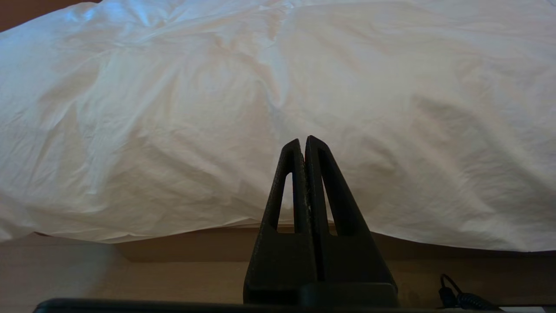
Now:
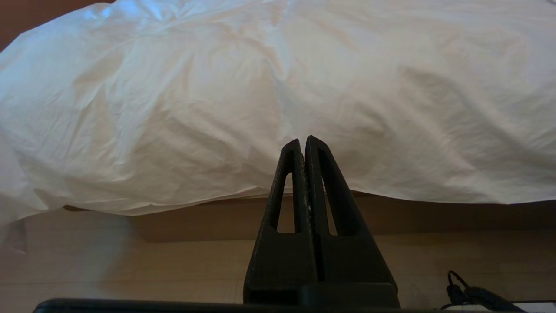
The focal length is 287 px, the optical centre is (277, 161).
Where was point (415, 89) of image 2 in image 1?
[430, 122]
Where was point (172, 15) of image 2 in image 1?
[160, 21]
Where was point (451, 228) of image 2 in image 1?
[454, 255]
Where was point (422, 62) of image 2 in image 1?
[439, 92]
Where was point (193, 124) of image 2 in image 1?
[175, 153]
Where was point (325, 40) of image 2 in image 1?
[328, 60]
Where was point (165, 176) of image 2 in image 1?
[144, 207]
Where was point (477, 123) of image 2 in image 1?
[500, 163]
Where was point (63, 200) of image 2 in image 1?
[29, 229]
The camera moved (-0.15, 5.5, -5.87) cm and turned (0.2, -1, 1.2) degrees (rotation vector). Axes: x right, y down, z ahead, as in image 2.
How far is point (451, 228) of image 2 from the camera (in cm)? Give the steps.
Match in image 1: (454, 255)
Lens distortion: small
With the camera's turn undone = (454, 255) rotated by (-0.2, 1, -1.2) degrees = (463, 253)
Disparity in y = 253 - 228 = 25 px
Pixels from centre = 253 - 161 = 92 px
Depth = (focal length · move down - pixels from centre · move ahead) / disparity = (287 · 5.5 - 92 · (-5.87)) / 25 = (1578.5 - (-540.04)) / 25 = 2118.54 / 25 = 84.7 cm
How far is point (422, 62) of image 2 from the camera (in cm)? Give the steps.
Match in image 1: (439, 92)
Lens distortion: small
With the camera's turn undone = (439, 92) rotated by (-0.2, 1, -1.2) degrees = (444, 89)
Disparity in y = 89 - 62 = 27 px
Pixels from centre = 89 - 161 = -72 px
Depth = (focal length · move down - pixels from centre · move ahead) / disparity = (287 · 5.5 - (-72) · (-5.87)) / 27 = (1578.5 - 422.64) / 27 = 1155.86 / 27 = 42.8 cm
